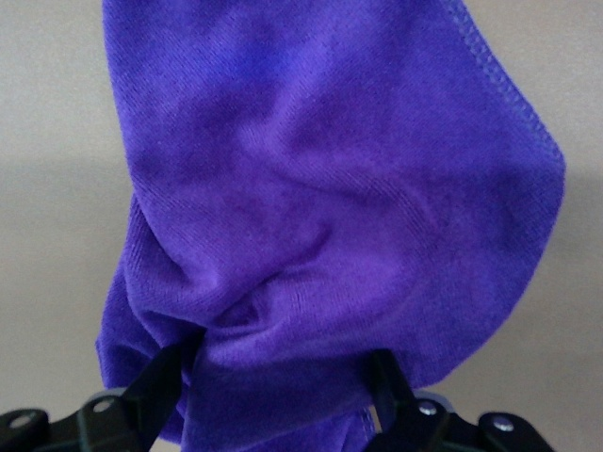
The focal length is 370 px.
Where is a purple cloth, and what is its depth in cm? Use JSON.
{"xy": [346, 174], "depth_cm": 13.2}
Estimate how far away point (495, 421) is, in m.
0.099
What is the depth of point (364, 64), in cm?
13.0
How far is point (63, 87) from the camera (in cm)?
15.1
